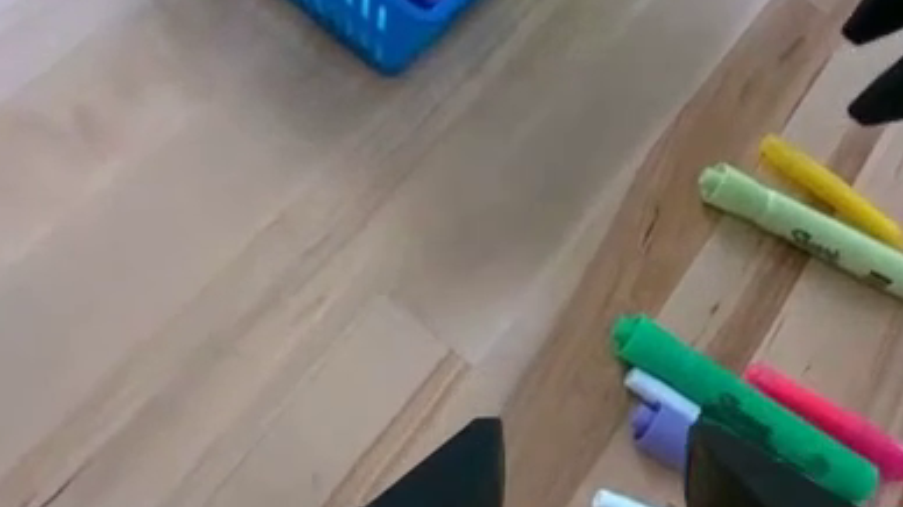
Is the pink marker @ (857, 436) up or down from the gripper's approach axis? Down.
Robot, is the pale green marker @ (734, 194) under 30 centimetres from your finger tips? yes
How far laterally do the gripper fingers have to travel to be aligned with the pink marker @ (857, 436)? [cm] 12.1 centimetres right.
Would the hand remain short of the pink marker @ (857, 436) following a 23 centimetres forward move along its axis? no
